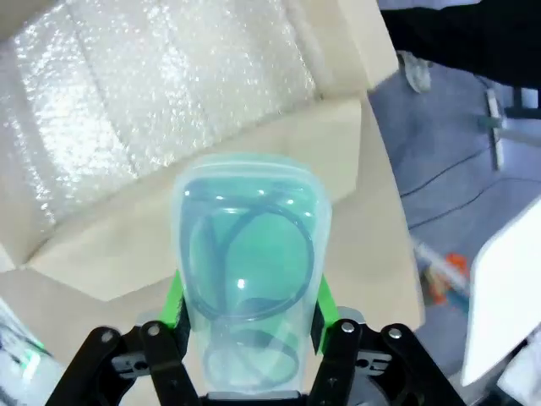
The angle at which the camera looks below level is 67 degrees.
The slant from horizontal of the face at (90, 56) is 1 degree.
